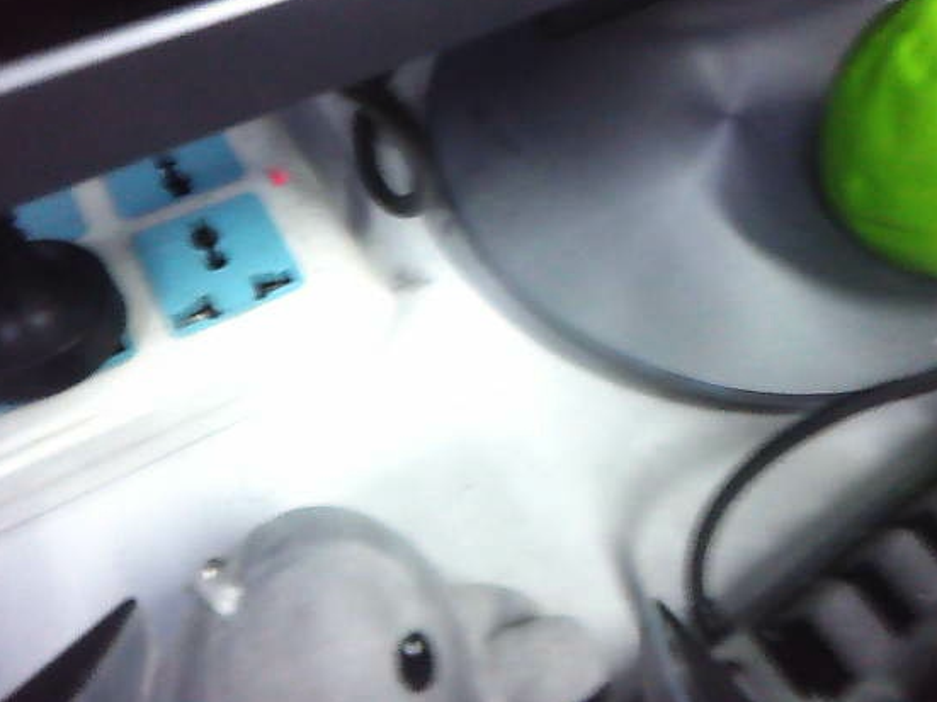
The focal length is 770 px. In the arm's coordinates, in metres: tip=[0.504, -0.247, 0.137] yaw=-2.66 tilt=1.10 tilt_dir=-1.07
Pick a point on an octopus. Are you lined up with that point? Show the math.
Octopus: pixel (357, 624)
Where the gripper would land, going straight down: (408, 660)
Gap right in the picture ≈ -0.008 m
Gap up in the picture ≈ 0.004 m
Picture right, in the arm's axes = (cos(yaw), sin(yaw)) = (cos(-2.66), sin(-2.66)) = (-0.886, -0.463)
Picture up, in the arm's axes = (-sin(yaw), cos(yaw)) = (0.463, -0.886)
Move = gap right · picture right + gap up · picture up = -0.008 · (-0.886, -0.463) + 0.004 · (0.463, -0.886) = (0.009, 0.000) m
New position = tip + move = (0.504, -0.247) + (0.009, 0.000) = (0.513, -0.247) m
Distance to move = √(0.009² + 0.000²) = 0.009 m
Lined up (within 0.02 m)? 0.009 < 0.02, so yes
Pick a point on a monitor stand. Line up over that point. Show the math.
Monitor stand: pixel (672, 233)
Where the gripper would land, going straight down: (408, 660)
Gap right in the picture ≈ 0.067 m
Gap up in the picture ≈ 0.126 m
Picture right, in the arm's axes = (cos(yaw), sin(yaw)) = (cos(-2.66), sin(-2.66)) = (-0.886, -0.463)
Picture up, in the arm's axes = (-sin(yaw), cos(yaw)) = (0.463, -0.886)
Move = gap right · picture right + gap up · picture up = 0.067 · (-0.886, -0.463) + 0.126 · (0.463, -0.886) = (-0.001, -0.143) m
New position = tip + move = (0.504, -0.247) + (-0.001, -0.143) = (0.503, -0.390) m
Distance to move = √((-0.001)² + (-0.143)²) = 0.143 m
Lined up to begin with (within 0.02 m)? 0.143 ≥ 0.02, so no
